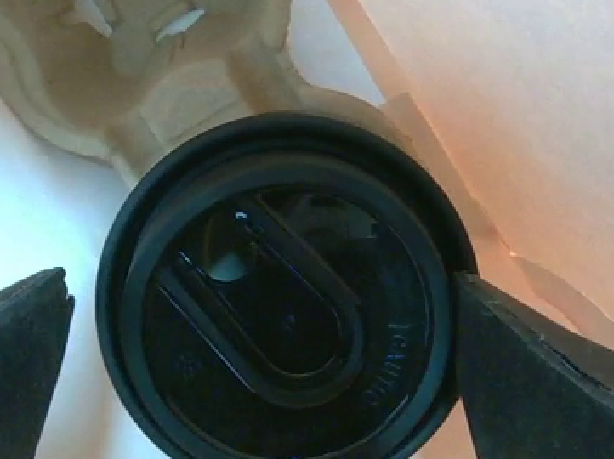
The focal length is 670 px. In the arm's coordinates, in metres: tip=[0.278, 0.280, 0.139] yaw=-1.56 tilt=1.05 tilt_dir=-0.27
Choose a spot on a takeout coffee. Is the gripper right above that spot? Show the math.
Takeout coffee: at (283, 301)
Where the gripper would land: (253, 290)
Error right in the picture ~ 0.007 m
Error up in the picture ~ -0.002 m
Picture right, in the arm's axes = (cos(yaw), sin(yaw)) = (cos(-1.56), sin(-1.56)) = (0.011, -1.000)
Picture up, in the arm's axes = (-sin(yaw), cos(yaw)) = (1.000, 0.011)
Move = error right * picture right + error up * picture up = 0.007 * (0.011, -1.000) + (-0.002) * (1.000, 0.011) = (-0.002, -0.007) m
New position = tip + move = (0.278, 0.280) + (-0.002, -0.007) = (0.276, 0.273) m
Length of the move = sqrt((-0.002)**2 + (-0.007)**2) = 0.007 m
Lined up (within 0.02 m)? 0.007 < 0.02, so yes
